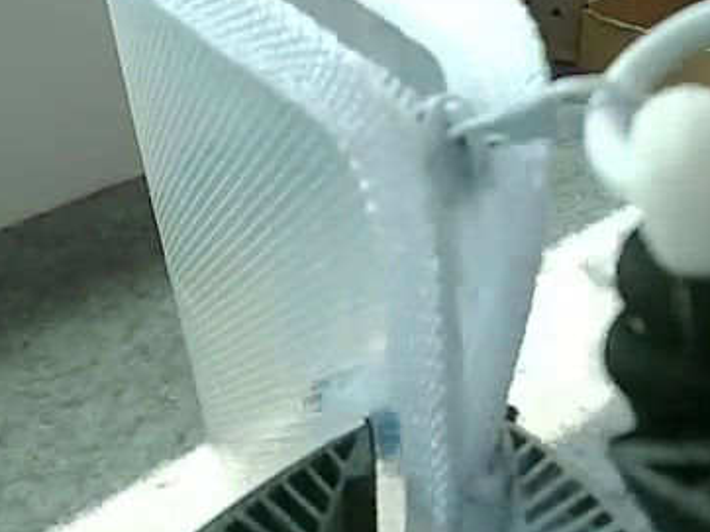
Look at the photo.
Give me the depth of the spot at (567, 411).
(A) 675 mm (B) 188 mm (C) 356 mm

C

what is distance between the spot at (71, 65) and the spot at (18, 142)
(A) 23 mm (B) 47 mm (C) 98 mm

B

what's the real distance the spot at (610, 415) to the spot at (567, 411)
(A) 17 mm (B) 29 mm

A

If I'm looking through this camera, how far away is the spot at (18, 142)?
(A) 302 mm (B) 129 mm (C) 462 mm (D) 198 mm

C

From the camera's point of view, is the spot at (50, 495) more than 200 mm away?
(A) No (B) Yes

B

